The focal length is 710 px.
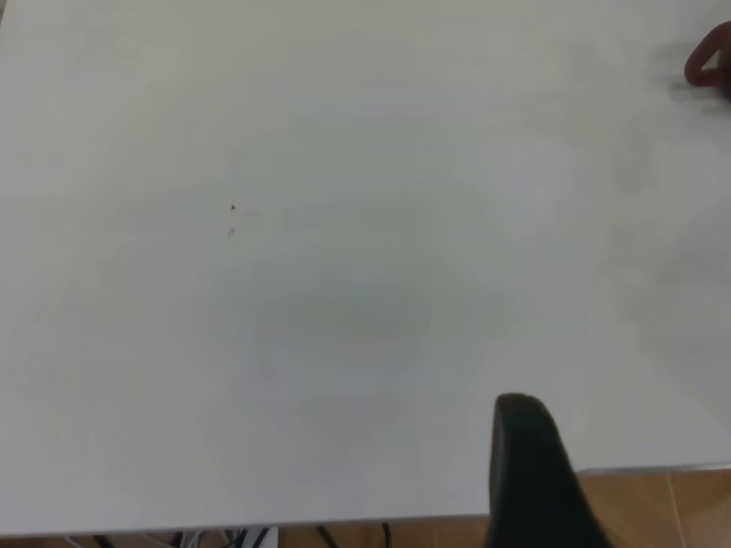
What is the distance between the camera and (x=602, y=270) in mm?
504

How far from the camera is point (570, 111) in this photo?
0.563m

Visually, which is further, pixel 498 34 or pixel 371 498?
pixel 498 34

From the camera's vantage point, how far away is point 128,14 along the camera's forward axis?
0.617 m

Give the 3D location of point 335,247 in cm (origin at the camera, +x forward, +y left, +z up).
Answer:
(51.8, 2.2, 2.0)

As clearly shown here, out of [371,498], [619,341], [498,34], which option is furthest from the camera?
[498,34]

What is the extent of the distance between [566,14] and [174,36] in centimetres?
32.7

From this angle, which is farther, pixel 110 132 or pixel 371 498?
pixel 110 132

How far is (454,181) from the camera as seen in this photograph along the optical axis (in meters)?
0.539

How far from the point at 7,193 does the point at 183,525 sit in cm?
28.5

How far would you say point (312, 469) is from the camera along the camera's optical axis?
1.481 ft

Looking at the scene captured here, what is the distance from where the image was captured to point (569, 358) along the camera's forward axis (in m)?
0.477

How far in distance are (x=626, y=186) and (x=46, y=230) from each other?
1.401ft

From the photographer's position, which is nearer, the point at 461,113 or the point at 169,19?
the point at 461,113

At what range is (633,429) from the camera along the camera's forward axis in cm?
45.6

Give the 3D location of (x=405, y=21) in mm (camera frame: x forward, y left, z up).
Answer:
(607, -33, 212)

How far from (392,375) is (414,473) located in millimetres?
65

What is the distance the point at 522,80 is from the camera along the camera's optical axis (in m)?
0.578

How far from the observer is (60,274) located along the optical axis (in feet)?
1.686

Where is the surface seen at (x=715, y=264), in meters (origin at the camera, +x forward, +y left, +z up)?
(0.504, -0.245, 0.007)

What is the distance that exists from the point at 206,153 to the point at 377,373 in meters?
0.220

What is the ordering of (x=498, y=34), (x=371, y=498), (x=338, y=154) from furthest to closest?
1. (x=498, y=34)
2. (x=338, y=154)
3. (x=371, y=498)

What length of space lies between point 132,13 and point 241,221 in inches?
9.02
